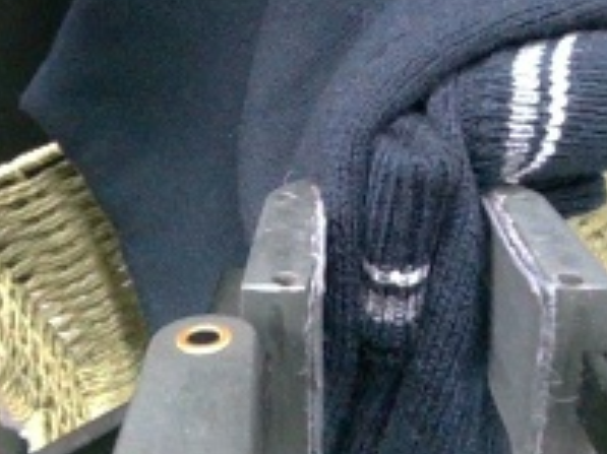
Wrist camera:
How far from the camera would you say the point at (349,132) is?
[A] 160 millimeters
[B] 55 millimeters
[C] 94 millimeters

[C] 94 millimeters

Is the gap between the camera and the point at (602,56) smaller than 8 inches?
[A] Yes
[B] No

[A] Yes

